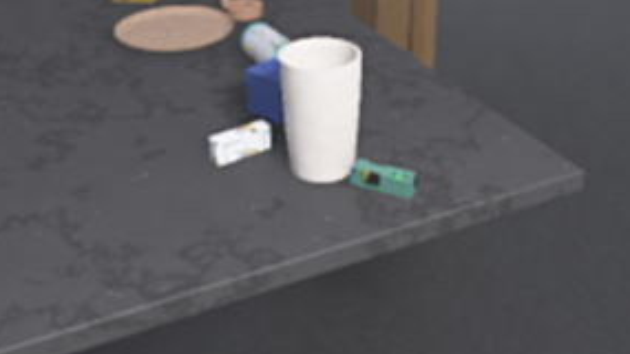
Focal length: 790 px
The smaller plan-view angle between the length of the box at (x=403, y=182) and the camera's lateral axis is 28°.
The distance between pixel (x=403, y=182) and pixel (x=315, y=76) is 16.2cm.
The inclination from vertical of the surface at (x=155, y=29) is 89°.
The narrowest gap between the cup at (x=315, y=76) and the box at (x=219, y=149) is 4.1cm.
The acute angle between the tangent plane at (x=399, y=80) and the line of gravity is 90°.
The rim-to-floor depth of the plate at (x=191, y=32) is 1.2cm.
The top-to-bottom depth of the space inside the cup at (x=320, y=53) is 14.8cm.
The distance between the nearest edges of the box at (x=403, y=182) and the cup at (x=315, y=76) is 1.1cm.
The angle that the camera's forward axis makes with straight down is 58°.
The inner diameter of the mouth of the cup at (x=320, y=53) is 9.0cm.
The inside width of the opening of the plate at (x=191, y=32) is 20.1cm.
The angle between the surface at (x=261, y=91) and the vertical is 0°.
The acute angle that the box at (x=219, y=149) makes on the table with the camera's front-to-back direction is 56°.
